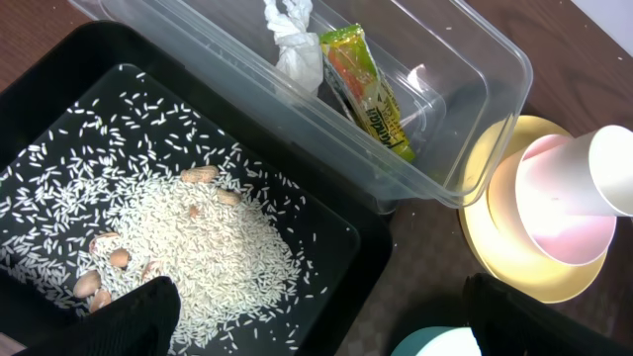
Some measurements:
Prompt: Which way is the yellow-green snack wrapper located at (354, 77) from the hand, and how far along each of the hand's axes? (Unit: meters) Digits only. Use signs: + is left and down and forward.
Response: (-0.031, -0.029, 0.218)

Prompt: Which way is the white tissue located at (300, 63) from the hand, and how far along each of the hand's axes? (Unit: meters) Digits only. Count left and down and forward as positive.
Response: (0.014, -0.042, 0.198)

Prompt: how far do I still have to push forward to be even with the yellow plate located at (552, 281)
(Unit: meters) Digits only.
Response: 0.168

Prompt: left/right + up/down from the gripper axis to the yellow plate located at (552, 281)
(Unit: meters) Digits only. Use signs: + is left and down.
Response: (-0.231, 0.157)

